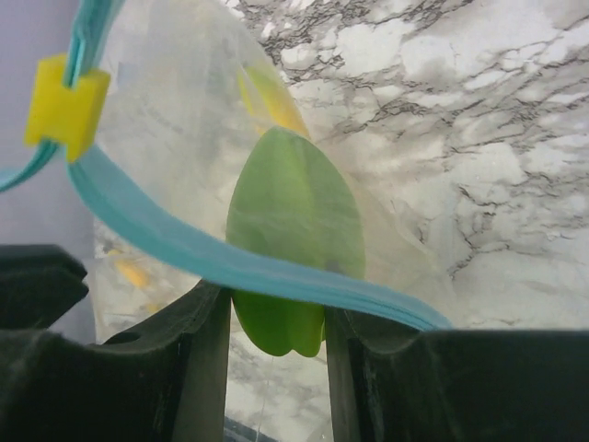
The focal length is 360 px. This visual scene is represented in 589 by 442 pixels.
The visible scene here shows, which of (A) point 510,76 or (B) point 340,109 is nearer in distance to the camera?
(A) point 510,76

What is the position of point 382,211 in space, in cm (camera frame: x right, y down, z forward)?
(6.7, -0.9, 28.2)

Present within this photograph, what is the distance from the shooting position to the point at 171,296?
44.3 centimetres

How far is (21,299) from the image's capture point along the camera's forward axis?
97 millimetres

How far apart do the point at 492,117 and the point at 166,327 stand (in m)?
0.240

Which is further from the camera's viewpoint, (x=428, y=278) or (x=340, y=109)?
(x=340, y=109)

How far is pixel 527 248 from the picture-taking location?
0.745 feet

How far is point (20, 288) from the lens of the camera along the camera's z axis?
0.314ft

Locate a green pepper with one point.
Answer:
(293, 235)

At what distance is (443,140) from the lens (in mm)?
254

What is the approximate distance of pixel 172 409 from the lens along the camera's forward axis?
0.208 ft

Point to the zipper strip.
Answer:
(184,241)

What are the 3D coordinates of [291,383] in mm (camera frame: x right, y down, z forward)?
(-5, 152, 341)

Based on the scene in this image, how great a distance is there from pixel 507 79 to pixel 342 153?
125 millimetres

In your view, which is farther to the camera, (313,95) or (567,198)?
(313,95)

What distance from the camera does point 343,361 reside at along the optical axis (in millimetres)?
80

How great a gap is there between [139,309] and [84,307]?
6.52 inches

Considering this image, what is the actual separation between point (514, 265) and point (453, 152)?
3.36 inches

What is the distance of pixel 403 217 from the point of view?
0.273 meters
